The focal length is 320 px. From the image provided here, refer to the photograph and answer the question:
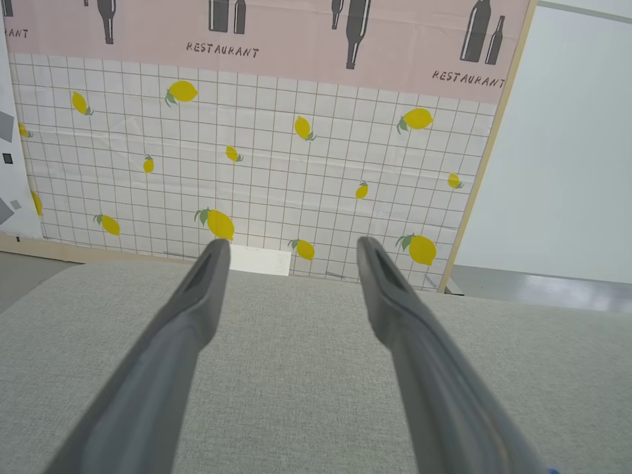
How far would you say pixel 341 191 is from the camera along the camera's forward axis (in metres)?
0.887

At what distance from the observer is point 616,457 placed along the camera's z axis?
25.5 centimetres

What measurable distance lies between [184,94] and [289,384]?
0.755 meters

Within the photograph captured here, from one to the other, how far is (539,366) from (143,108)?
91.9cm

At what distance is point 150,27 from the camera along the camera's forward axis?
0.694 meters

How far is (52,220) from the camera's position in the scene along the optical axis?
905 mm

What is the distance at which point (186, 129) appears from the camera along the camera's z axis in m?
0.798

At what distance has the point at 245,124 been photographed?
80.0 cm

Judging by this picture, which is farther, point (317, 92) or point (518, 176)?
point (518, 176)

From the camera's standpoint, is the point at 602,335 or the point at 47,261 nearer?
the point at 602,335

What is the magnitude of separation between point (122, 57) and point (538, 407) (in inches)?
38.77

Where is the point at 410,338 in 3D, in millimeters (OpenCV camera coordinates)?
(20, 22, 73)

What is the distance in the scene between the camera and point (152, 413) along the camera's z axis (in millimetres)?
58

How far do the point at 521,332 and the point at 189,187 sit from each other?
0.799m

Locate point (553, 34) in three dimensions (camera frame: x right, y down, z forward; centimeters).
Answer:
(64.6, -55.2, 89.4)

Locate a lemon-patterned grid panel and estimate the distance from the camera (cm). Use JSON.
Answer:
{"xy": [255, 164], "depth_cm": 84.5}

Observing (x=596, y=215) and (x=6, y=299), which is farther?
(x=596, y=215)

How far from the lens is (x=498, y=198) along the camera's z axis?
3.564 feet
